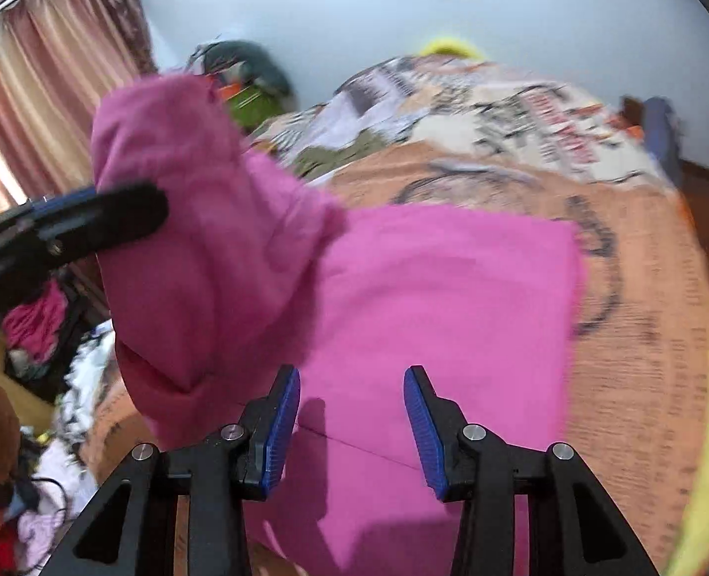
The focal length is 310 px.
<question>Need depth of the point at column 231, row 65 from the camera. Give it in metres.</question>
<answer>1.26</answer>
<question>Need depth of the point at column 432, row 146 from the camera. Give it in metres.</question>
<answer>0.35</answer>
<question>Need depth of the point at column 459, row 476 from the camera. Give it in metres.</question>
<answer>0.06</answer>
<question>Need depth of the point at column 252, row 76 from the camera. Give it in metres.</question>
<answer>1.34</answer>
<question>Need depth of the point at column 602, row 349 from the camera. Give it in metres.</question>
<answer>0.16</answer>
<question>Need depth of the point at column 476, row 130 from the camera. Give it in metres.</question>
<answer>0.36</answer>
<question>Measure the point at column 320, row 536 to the point at column 231, row 65, straight line. Give it in metres.</question>
<answer>1.89</answer>
